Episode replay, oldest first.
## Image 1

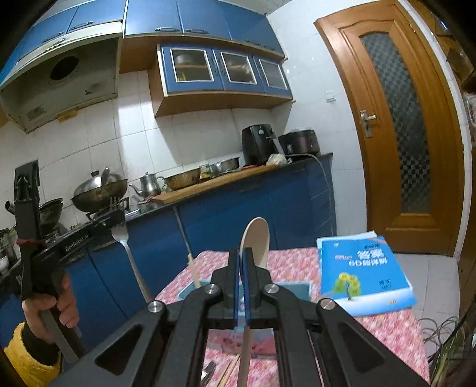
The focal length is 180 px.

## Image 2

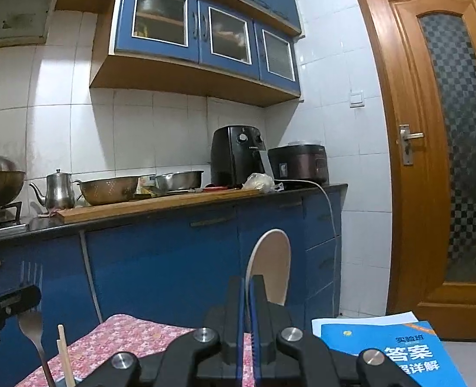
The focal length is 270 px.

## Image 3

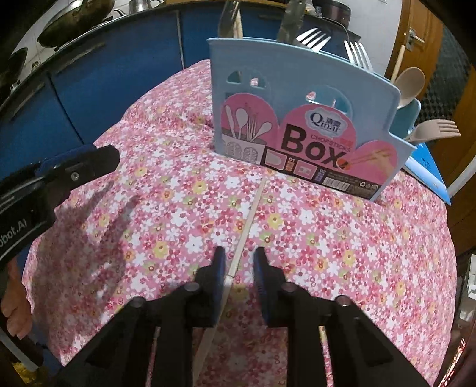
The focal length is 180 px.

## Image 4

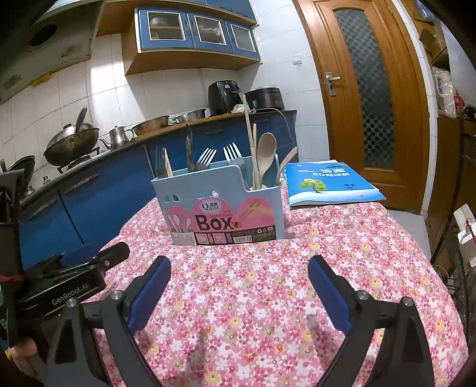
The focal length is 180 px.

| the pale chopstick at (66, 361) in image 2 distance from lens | 15.2 cm |
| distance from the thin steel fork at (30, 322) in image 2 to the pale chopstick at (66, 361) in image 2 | 4.4 cm |
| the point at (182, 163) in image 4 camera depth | 75.3 cm |
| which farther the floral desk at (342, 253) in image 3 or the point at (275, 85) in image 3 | The floral desk at (342, 253) in image 3 |
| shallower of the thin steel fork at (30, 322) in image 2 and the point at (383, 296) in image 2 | The thin steel fork at (30, 322) in image 2 |
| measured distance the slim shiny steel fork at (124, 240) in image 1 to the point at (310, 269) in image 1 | 39.4 cm |
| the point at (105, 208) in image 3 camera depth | 14.3 cm |
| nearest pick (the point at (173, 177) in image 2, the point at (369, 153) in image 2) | The point at (173, 177) in image 2 |
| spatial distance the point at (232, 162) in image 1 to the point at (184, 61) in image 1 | 73.2 cm |
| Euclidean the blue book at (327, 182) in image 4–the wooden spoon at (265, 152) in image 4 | 19.9 cm |
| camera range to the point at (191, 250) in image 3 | 12.7 cm |
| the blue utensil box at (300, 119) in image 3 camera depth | 11.6 cm |
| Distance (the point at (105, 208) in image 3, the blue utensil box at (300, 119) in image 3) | 18.8 cm |
